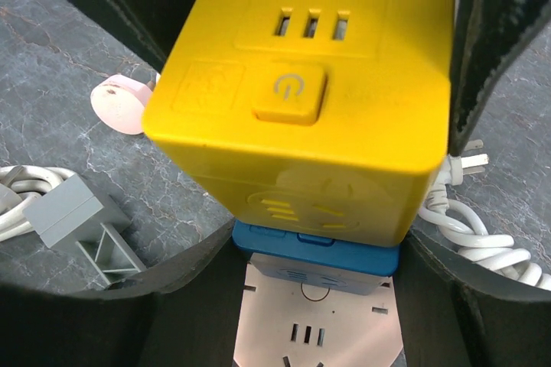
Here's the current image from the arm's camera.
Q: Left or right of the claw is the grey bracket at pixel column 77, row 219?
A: left
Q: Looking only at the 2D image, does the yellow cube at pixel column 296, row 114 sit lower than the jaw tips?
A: no
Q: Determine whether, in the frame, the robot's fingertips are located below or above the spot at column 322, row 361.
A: above
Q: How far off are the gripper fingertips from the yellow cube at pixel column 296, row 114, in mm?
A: 95
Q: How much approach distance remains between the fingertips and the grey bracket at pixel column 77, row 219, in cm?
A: 1.4
